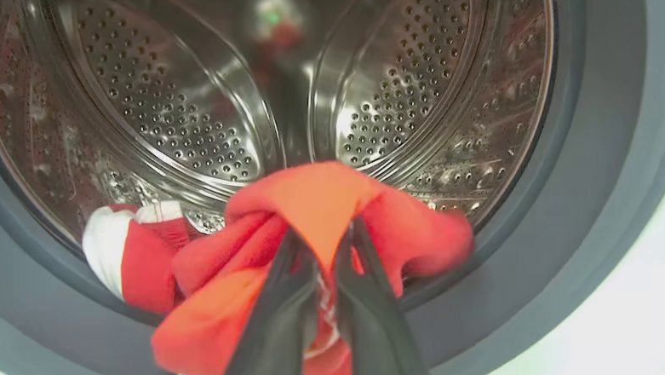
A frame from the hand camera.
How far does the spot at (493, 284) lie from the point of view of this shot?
222 millimetres

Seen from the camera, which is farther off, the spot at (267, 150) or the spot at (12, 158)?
the spot at (267, 150)

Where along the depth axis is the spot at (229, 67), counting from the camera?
471 millimetres

